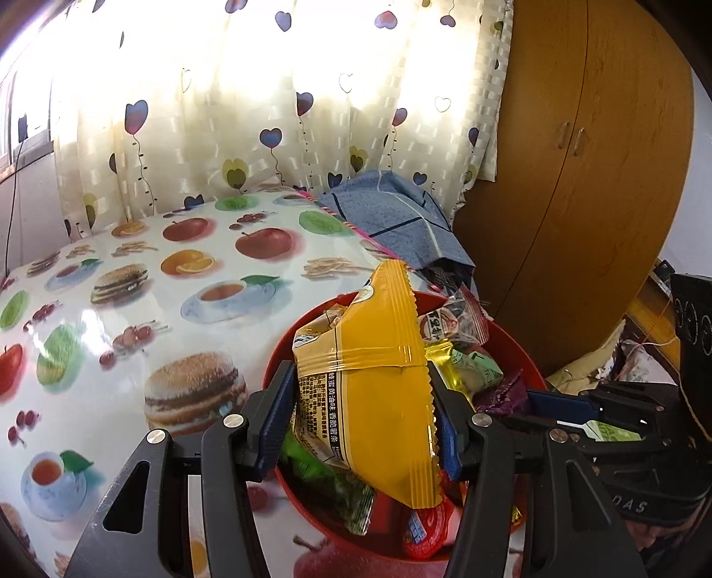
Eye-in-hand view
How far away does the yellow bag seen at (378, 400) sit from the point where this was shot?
Depth: 3.4in.
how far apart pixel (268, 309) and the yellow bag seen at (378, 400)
Around 8.5in.
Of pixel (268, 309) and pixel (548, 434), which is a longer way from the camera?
Pixel (268, 309) is further.
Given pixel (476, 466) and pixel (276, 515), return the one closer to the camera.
Pixel (476, 466) is closer.
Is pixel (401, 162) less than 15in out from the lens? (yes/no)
No.
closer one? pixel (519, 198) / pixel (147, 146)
The closer one is pixel (147, 146).
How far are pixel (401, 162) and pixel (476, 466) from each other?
Roughly 33.7in in a straight line.
